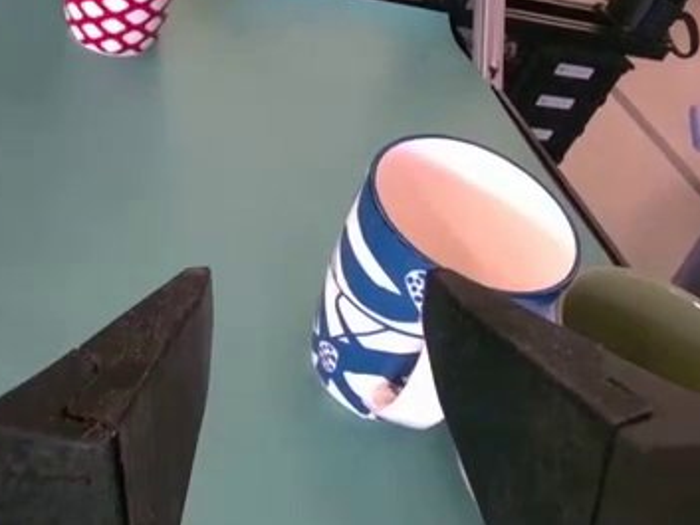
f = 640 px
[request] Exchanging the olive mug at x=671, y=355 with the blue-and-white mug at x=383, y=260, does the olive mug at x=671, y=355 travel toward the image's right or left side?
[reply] Left
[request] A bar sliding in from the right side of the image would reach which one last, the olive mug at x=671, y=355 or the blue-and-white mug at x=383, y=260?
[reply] The blue-and-white mug
